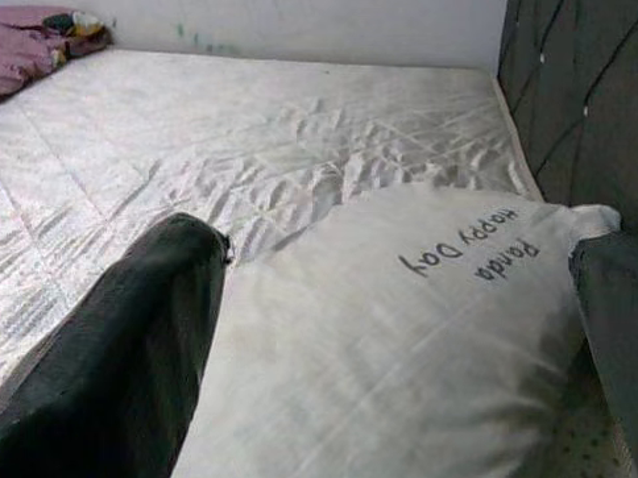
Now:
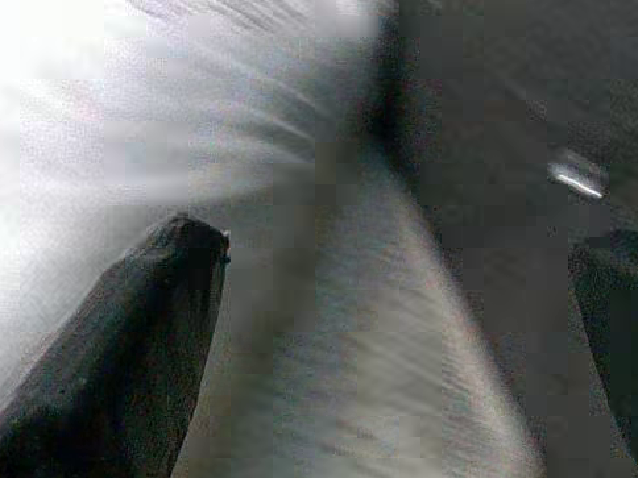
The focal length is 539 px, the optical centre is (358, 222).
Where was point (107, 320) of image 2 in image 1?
on the gripper
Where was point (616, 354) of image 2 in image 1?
on the gripper
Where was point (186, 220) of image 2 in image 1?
on the gripper
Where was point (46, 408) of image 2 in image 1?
on the gripper
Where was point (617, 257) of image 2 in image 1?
on the gripper
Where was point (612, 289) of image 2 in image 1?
on the gripper
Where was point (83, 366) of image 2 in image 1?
on the gripper
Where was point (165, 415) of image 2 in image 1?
on the gripper
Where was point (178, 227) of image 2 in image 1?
on the gripper
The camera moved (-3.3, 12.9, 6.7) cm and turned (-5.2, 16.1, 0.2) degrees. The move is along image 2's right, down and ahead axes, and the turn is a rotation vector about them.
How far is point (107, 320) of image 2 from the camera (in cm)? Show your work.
Match in image 1: it moves with the camera, so can't triangulate
Depth: about 6.5 cm
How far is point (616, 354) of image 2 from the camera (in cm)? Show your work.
Match in image 1: it moves with the camera, so can't triangulate
Depth: about 8.7 cm
